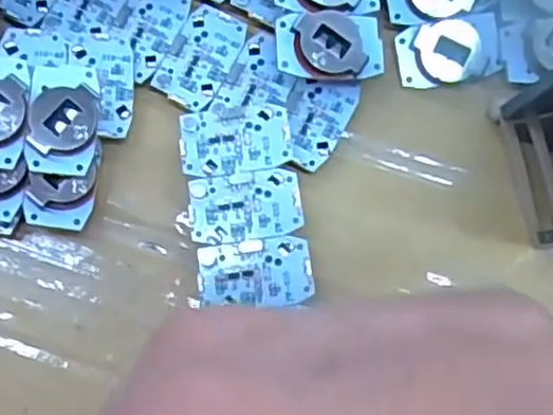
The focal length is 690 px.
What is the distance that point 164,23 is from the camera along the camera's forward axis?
0.196 metres

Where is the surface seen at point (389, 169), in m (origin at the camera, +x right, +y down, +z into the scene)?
(0.032, -0.011, 0.196)

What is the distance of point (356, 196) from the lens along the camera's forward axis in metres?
0.193

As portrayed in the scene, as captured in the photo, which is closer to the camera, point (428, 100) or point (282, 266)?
point (282, 266)

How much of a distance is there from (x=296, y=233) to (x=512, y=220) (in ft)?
0.200

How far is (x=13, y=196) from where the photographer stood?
17.7 cm

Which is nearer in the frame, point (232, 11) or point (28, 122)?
point (28, 122)

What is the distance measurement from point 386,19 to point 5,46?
0.348ft

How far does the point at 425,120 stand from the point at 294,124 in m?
0.039

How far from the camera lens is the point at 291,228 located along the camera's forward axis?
181 millimetres

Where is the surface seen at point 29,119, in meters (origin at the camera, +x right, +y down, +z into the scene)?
(-0.064, -0.023, 0.175)

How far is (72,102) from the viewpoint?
177mm

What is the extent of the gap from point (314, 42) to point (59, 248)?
0.088m

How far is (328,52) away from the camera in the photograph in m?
0.182

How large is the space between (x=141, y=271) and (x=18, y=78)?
60 millimetres

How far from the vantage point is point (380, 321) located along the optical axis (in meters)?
0.105

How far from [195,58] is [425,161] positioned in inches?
2.82

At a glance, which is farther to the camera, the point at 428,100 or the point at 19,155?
the point at 428,100

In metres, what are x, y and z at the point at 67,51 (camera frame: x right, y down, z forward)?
(-0.058, -0.043, 0.187)

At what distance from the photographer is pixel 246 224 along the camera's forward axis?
0.592ft

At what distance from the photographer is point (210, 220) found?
0.590ft
